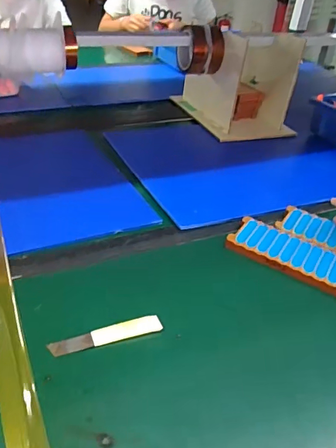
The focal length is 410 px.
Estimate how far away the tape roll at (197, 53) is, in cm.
92.7
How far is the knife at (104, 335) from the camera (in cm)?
43.4
